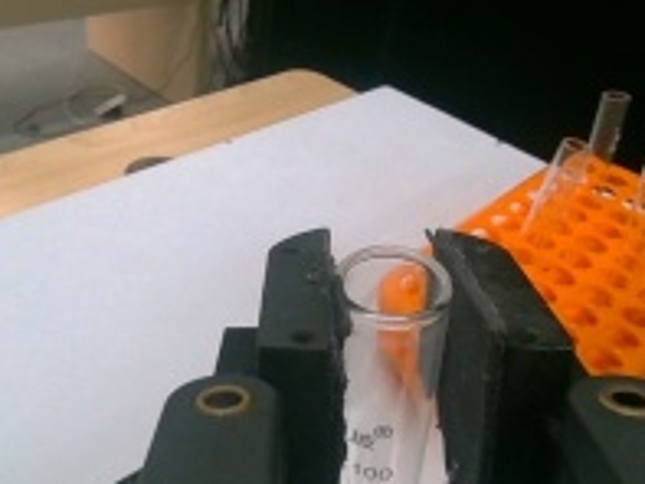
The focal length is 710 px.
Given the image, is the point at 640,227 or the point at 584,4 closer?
the point at 640,227

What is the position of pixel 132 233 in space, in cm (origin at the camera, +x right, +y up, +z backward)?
(-11.6, 0.5, -43.3)

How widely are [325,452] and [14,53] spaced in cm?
236.5

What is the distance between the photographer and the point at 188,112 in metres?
0.619

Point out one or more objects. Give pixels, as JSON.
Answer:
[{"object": "clear glass test tube", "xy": [378, 462]}]

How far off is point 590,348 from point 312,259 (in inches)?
10.44

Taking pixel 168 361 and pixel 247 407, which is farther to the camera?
pixel 168 361

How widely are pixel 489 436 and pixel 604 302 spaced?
1.017 feet

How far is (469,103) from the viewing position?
1331 millimetres

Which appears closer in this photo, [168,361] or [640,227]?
[168,361]

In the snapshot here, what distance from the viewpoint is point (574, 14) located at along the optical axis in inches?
44.43

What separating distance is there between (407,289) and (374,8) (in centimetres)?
145.8

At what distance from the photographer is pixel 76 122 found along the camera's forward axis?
186.6 cm

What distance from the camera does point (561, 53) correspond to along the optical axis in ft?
3.809

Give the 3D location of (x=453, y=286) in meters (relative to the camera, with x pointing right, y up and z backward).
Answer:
(0.018, -0.006, -0.095)

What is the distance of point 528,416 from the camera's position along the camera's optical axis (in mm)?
80

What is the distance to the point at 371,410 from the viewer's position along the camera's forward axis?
94 mm

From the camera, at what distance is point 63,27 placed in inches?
92.96
